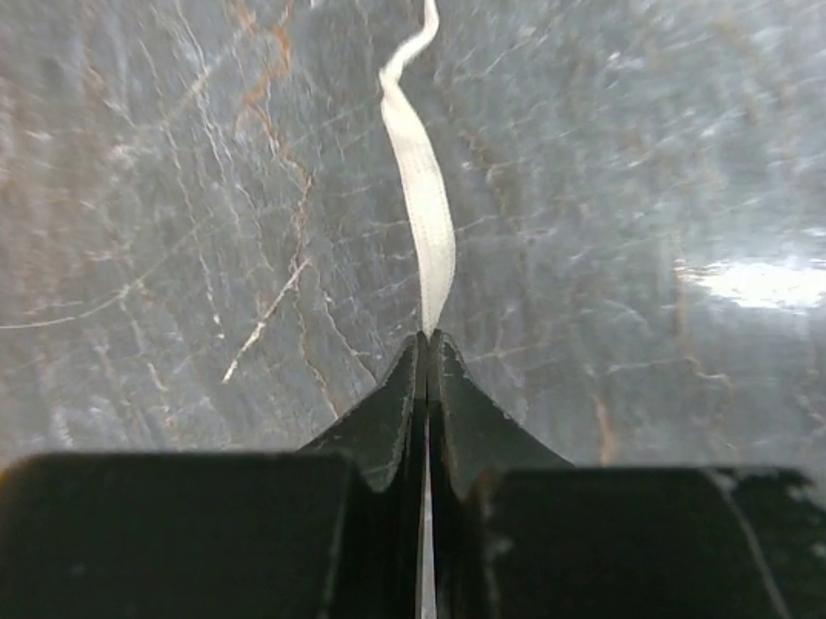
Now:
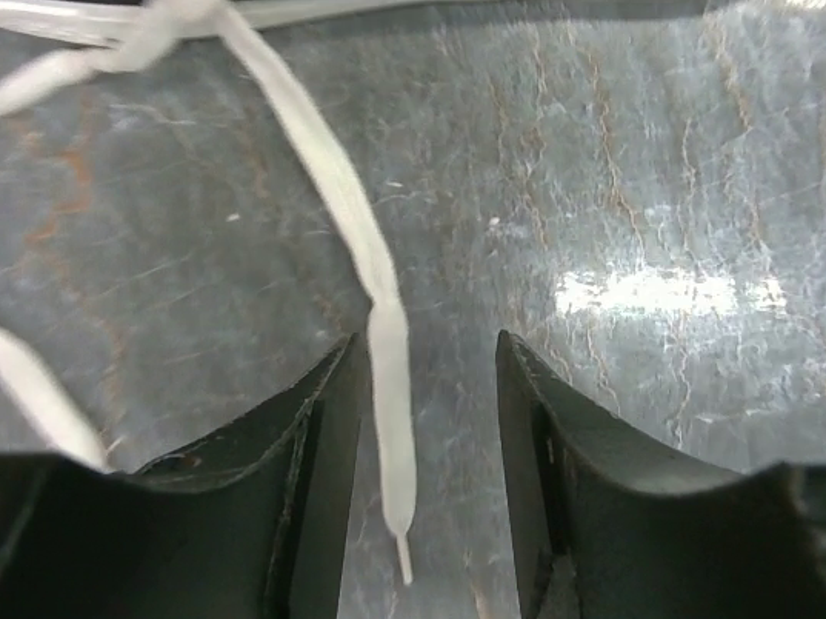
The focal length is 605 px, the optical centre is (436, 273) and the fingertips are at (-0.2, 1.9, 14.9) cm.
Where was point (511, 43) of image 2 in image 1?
out of view
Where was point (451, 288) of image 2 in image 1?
[576, 119]
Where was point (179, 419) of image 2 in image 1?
[350, 244]
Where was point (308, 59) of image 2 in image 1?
out of view
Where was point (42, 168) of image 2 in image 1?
[256, 42]
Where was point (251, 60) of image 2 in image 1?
out of view
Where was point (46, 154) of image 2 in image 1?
[259, 31]
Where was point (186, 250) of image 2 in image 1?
[361, 100]
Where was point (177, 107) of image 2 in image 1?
out of view
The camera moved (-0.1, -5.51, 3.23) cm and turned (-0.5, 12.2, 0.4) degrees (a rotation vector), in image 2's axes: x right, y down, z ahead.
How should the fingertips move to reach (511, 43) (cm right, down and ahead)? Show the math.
In image 1: out of view, so can't triangulate
Depth ≈ 15.0 cm
Right of the camera = (x - centre x) × depth / focal length = (511 - 436) × 15.0 / 605 = 1.9 cm
Down from the camera = (y - centre y) × depth / focal length = (43 - 273) × 15.0 / 605 = -5.7 cm
Offset = (right, down, depth) - fingertips = (1.9, -5.7, 15.0) - (-0.2, 1.9, 14.9) = (2.1, -7.6, 0.1) cm
Between the fingers? no
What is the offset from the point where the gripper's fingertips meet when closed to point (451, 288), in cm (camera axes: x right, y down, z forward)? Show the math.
In image 1: (576, 119)
Lens distortion: small
Corrected for the turn = (576, 119) rotated by (0.5, -12.2, -0.4) degrees = (444, 117)
Disparity in y = 117 - 288 = -171 px
Pixels from centre = 117 - 273 = -156 px
Depth = (focal length × move down - pixels from centre × move ahead) / disparity = (605 × (-5.51) - (-156) × 3.23) / (-171) = (-3333.55 - (-503.88)) / (-171) = -2829.67 / (-171) = 16.5 cm
Right of the camera = (x - centre x) × depth / focal length = (451 - 436) × 16.5 / 605 = 0.4 cm
Down from the camera = (y - centre y) × depth / focal length = (288 - 273) × 16.5 / 605 = 0.4 cm
Offset = (right, down, depth) - fingertips = (0.4, 0.4, 16.5) - (-0.2, 1.9, 14.9) = (0.6, -1.5, 1.6) cm
Between the fingers? no
